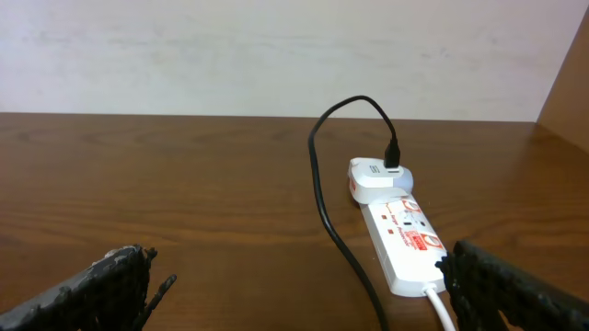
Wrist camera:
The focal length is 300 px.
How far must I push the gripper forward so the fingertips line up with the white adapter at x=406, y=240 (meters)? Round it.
0.16 meters
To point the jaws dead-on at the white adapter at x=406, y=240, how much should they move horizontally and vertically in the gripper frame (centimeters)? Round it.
Right 11 centimeters, down 12 centimeters
